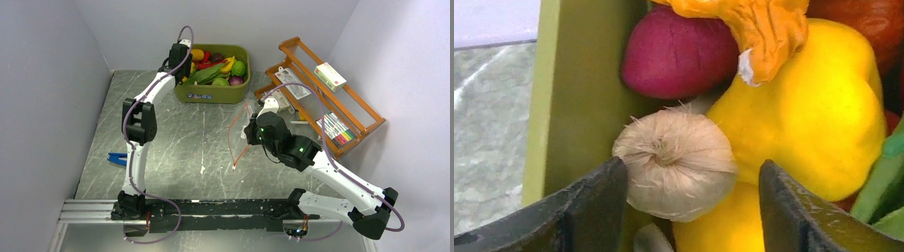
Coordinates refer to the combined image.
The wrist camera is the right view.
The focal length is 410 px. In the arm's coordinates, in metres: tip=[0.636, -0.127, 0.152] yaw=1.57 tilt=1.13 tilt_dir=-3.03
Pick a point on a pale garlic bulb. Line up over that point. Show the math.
Pale garlic bulb: at (675, 162)
Where the gripper would land: (691, 163)
Offset right in the picture ≈ -0.006 m
Offset up in the picture ≈ 0.000 m
Picture right, in the arm's axes = (cos(yaw), sin(yaw)) = (cos(1.57), sin(1.57)) = (0.001, 1.000)
Picture up, in the arm's axes = (-sin(yaw), cos(yaw)) = (-1.000, 0.001)
Move = offset right · picture right + offset up · picture up = -0.006 · (0.001, 1.000) + 0.000 · (-1.000, 0.001) = (0.000, -0.006) m
New position = tip + move = (0.636, -0.127) + (0.000, -0.006) = (0.636, -0.133) m
Length of the move = √(0.000² + (-0.006)²) = 0.006 m
Already lined up (within 0.02 m)? 0.006 < 0.02, so yes
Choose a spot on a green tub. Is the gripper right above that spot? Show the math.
Green tub: at (578, 76)
Where the gripper would land: (691, 163)
Offset right in the picture ≈ -0.034 m
Offset up in the picture ≈ 0.027 m
Picture right, in the arm's axes = (cos(yaw), sin(yaw)) = (cos(1.57), sin(1.57)) = (0.001, 1.000)
Picture up, in the arm's axes = (-sin(yaw), cos(yaw)) = (-1.000, 0.001)
Move = offset right · picture right + offset up · picture up = -0.034 · (0.001, 1.000) + 0.027 · (-1.000, 0.001) = (-0.027, -0.034) m
New position = tip + move = (0.636, -0.127) + (-0.027, -0.034) = (0.609, -0.161) m
Length of the move = √((-0.027)² + (-0.034)²) = 0.043 m
Lined up (within 0.02 m)? 0.043 ≥ 0.02, so no
